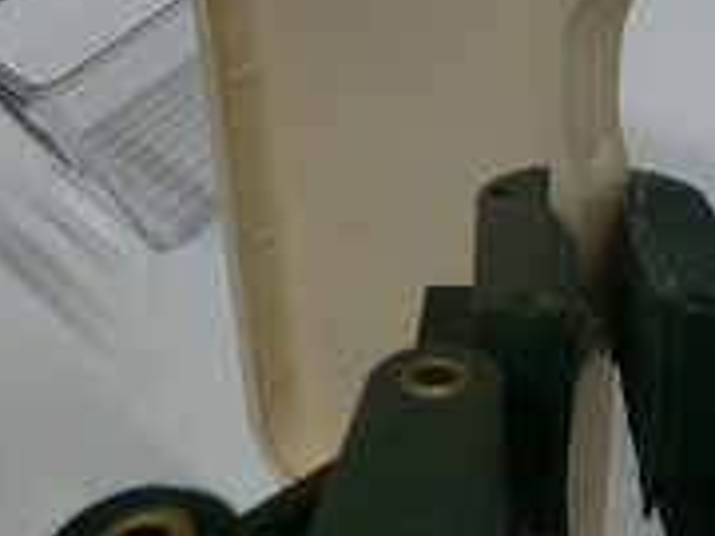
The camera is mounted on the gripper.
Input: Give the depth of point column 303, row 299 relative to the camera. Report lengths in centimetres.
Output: 18.0 cm
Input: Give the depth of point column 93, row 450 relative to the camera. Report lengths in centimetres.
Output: 26.3 cm
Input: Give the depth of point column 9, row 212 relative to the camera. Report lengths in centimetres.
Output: 35.4 cm
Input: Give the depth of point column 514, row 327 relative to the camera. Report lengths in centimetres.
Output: 7.4 cm
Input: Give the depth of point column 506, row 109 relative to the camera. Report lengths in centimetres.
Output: 10.6 cm
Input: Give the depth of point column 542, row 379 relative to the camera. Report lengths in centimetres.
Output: 7.5 cm
